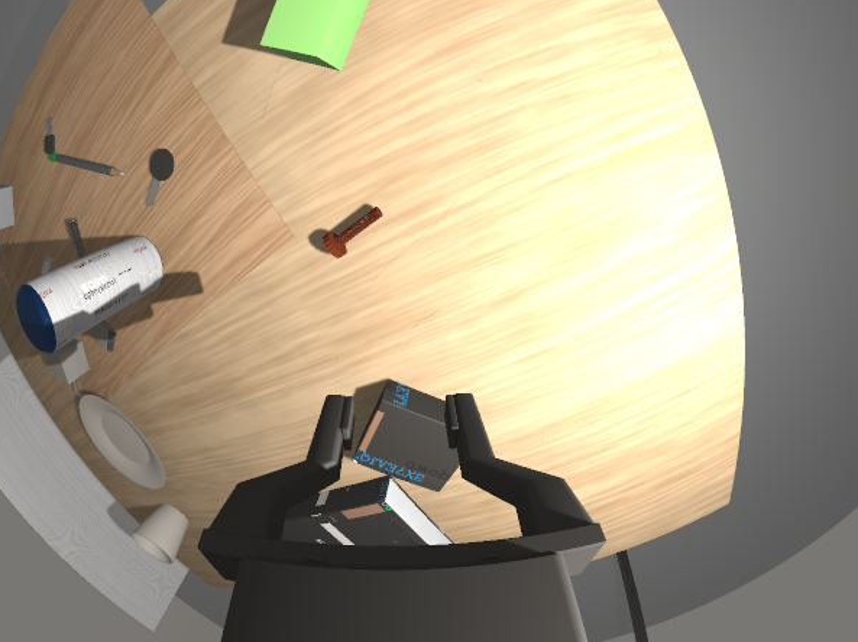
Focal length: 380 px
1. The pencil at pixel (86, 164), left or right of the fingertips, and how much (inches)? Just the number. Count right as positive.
-11.6
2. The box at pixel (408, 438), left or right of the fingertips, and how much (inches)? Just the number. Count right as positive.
0.3
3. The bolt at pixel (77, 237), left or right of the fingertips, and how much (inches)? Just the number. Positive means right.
-12.9
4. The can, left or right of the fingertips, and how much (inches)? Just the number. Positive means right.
-8.7
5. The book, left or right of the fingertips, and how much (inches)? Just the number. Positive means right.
-1.4
